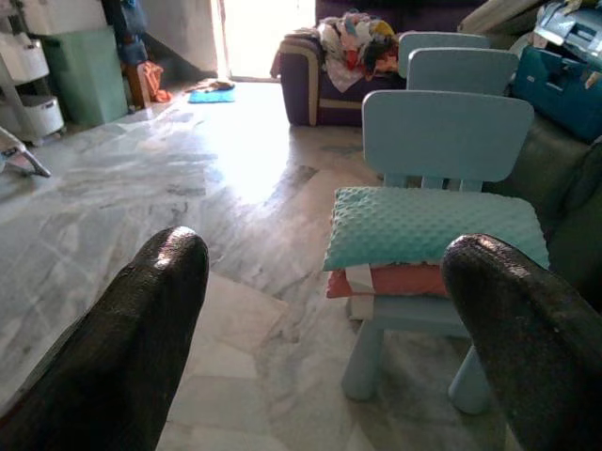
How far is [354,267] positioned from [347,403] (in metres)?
0.388

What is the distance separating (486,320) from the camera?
3.30 inches

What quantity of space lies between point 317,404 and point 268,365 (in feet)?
0.535

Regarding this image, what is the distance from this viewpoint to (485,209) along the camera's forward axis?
2.549 ft

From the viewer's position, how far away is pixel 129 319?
0.064 m

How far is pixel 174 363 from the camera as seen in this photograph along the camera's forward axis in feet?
0.263

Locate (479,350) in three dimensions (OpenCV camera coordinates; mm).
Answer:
(42, 30, 89)

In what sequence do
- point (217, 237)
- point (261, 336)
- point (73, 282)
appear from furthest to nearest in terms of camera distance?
1. point (217, 237)
2. point (73, 282)
3. point (261, 336)

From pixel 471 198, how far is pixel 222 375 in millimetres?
741

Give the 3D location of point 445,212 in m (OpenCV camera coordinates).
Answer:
(0.284, -0.020, 0.757)

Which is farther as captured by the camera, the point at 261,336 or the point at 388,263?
the point at 261,336

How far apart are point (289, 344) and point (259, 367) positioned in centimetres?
10.7

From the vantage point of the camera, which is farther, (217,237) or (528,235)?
(217,237)

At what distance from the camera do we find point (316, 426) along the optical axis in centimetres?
86.6

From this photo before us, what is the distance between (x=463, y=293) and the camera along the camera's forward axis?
3.72 inches

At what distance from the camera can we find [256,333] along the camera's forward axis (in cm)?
107.8

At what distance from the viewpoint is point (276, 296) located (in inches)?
47.14

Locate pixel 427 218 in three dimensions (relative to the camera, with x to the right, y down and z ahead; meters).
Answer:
(0.244, -0.009, 0.747)

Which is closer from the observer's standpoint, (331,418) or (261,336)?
(331,418)

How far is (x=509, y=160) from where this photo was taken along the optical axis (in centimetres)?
87.3

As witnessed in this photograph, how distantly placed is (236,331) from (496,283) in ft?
3.509

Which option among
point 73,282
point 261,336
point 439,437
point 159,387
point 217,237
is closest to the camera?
point 159,387

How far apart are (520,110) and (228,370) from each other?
93.8cm
